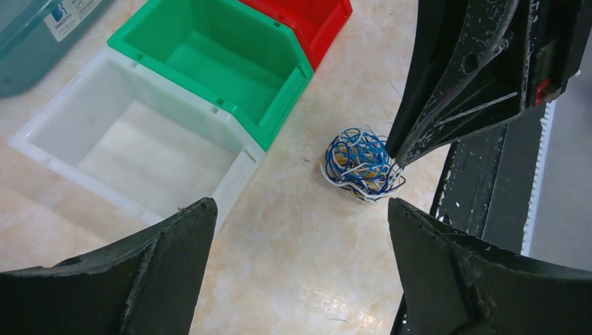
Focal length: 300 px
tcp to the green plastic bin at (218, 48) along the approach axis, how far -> 28.8 cm.
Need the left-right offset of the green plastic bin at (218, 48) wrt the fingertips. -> Left by 10.7 cm.
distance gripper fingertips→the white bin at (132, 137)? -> 27.3 cm.
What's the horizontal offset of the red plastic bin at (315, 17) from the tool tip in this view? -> Right by 2.0 cm.
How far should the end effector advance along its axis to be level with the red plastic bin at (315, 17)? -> 35.8 cm.
